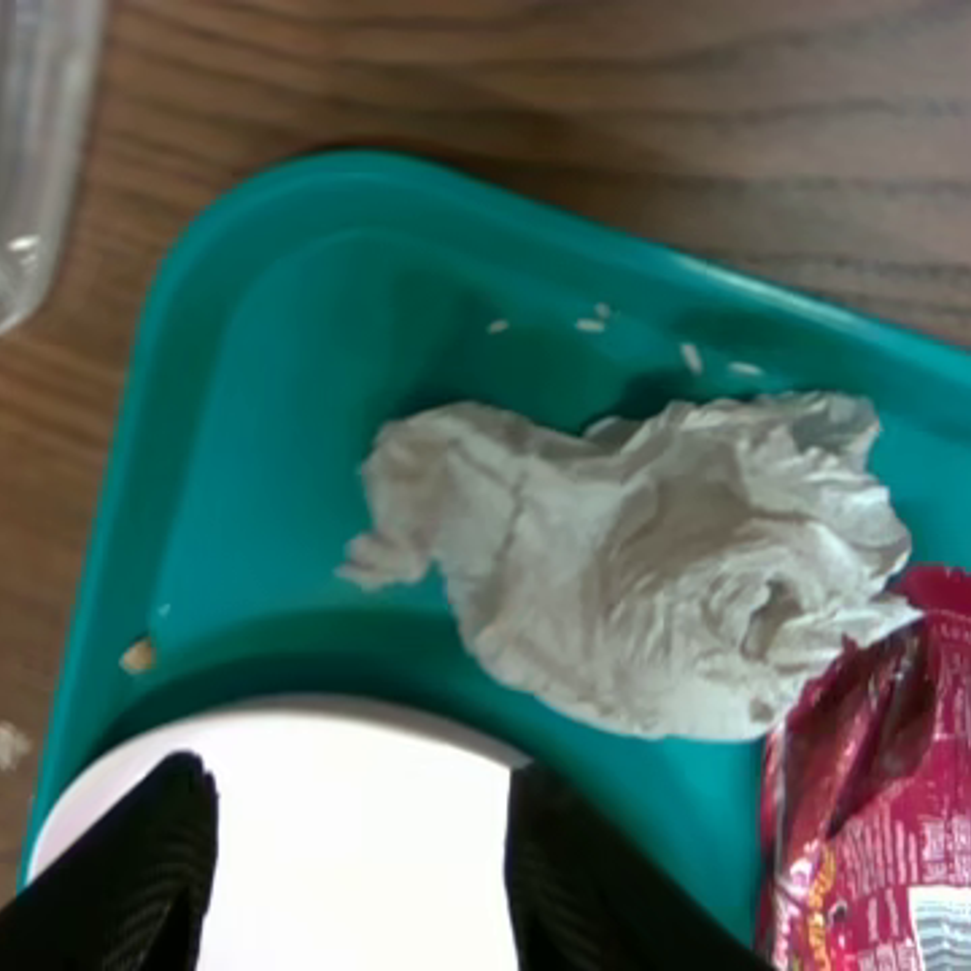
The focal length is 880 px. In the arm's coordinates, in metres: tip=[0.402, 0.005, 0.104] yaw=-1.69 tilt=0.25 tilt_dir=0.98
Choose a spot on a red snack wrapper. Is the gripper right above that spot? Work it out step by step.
Red snack wrapper: at (896, 894)
Going straight down, the gripper lands at: (455, 527)
Error right in the image ≈ 0.097 m
Error up in the image ≈ -0.079 m
Image right, in the arm's axes = (cos(yaw), sin(yaw)) = (cos(-1.69), sin(-1.69)) = (-0.119, -0.993)
Image up, in the arm's axes = (-sin(yaw), cos(yaw)) = (0.993, -0.119)
Move = error right × image right + error up × image up = 0.097 × (-0.119, -0.993) + (-0.079) × (0.993, -0.119) = (-0.090, -0.087) m
New position = tip + move = (0.402, 0.005) + (-0.090, -0.087) = (0.312, -0.082) m
Length of the move = √((-0.090)² + (-0.087)²) = 0.125 m
Lined up (within 0.02 m)? 0.125 ≥ 0.02, so no
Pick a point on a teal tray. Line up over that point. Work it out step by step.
Teal tray: at (346, 271)
Going straight down, the gripper lands at: (455, 527)
Error right in the image ≈ -0.027 m
Error up in the image ≈ 0.045 m
Image right, in the arm's axes = (cos(yaw), sin(yaw)) = (cos(-1.69), sin(-1.69)) = (-0.119, -0.993)
Image up, in the arm's axes = (-sin(yaw), cos(yaw)) = (0.993, -0.119)
Move = error right × image right + error up × image up = -0.027 × (-0.119, -0.993) + 0.045 × (0.993, -0.119) = (0.048, 0.021) m
New position = tip + move = (0.402, 0.005) + (0.048, 0.021) = (0.450, 0.026) m
Length of the move = √(0.048² + 0.021²) = 0.052 m
Lined up before the move (within 0.02 m)? 0.052 ≥ 0.02, so no
